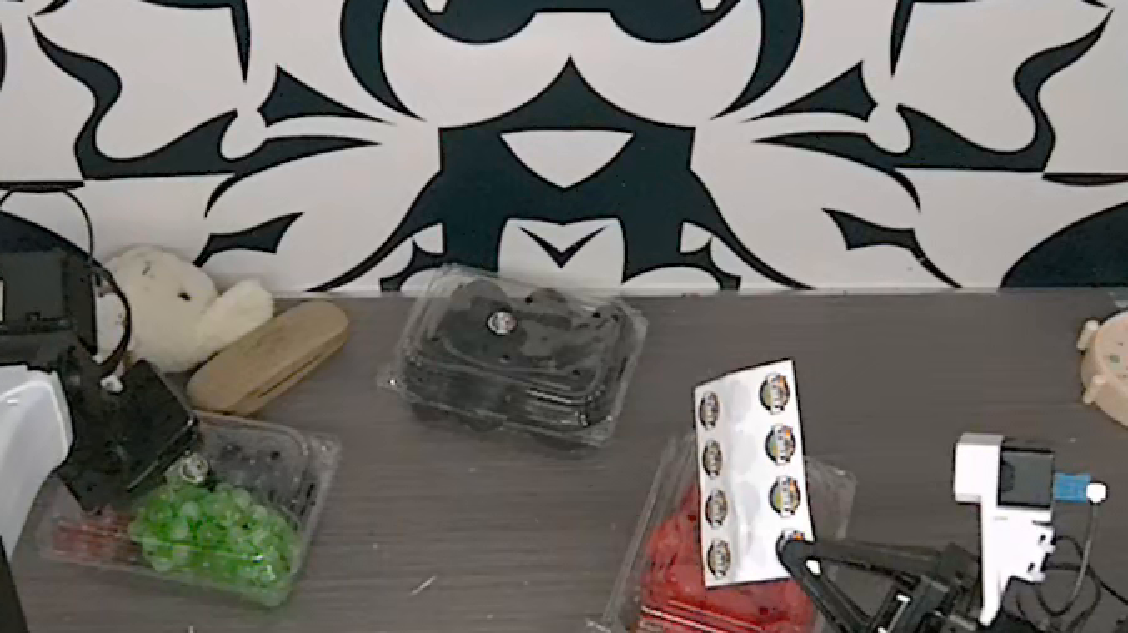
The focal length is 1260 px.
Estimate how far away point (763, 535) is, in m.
0.699
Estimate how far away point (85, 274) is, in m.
0.829
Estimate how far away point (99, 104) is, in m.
1.102
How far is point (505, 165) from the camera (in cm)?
115.6
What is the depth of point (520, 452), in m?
1.106
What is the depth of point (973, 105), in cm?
111.9
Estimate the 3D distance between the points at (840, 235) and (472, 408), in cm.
42.0
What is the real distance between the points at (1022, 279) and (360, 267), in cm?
66.0
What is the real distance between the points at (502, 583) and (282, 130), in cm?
45.1
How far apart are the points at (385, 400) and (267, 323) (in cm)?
15.3
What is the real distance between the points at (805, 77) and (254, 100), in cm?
48.1
